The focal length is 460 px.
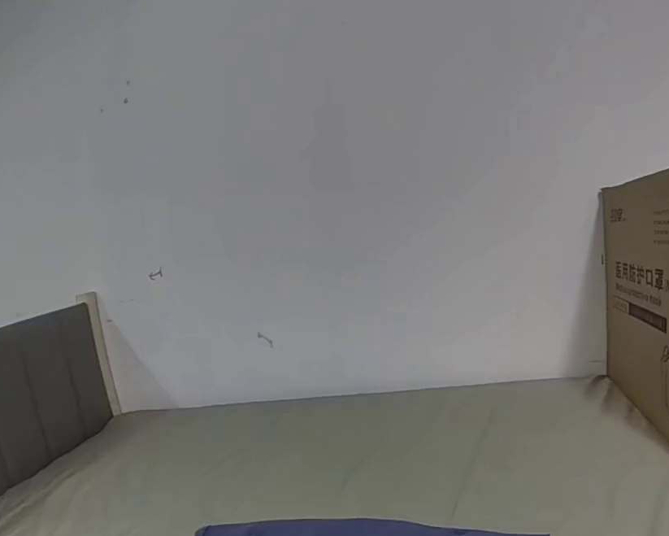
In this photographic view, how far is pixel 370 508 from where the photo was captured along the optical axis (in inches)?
24.46

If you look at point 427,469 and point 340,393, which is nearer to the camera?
point 427,469

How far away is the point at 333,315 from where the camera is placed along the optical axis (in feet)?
4.034

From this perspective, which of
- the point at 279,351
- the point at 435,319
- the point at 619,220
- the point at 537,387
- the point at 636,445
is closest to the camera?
the point at 636,445

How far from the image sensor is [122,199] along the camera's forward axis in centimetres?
138.4

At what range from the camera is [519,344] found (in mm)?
1110

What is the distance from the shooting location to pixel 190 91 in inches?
51.48

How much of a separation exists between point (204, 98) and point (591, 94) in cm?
104.2

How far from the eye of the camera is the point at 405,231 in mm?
1169

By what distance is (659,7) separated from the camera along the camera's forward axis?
0.946m

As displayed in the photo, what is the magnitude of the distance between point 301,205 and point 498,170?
508mm

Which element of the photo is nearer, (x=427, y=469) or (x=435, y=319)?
(x=427, y=469)

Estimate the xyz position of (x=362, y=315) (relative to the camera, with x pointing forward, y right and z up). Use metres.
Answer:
(1.210, 0.071, -0.121)

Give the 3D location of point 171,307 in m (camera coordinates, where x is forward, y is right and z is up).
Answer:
(1.358, -0.490, -0.096)

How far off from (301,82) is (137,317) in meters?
0.811

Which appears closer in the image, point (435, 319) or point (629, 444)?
point (629, 444)

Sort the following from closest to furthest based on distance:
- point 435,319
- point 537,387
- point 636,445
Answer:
point 636,445
point 537,387
point 435,319

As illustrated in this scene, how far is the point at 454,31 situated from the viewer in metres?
1.107

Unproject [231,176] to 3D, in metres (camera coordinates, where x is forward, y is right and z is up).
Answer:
(1.284, -0.293, 0.253)

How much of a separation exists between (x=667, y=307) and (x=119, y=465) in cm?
118.7

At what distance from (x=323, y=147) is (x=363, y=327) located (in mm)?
479

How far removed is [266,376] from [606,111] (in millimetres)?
1156

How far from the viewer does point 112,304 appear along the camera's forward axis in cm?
141.5
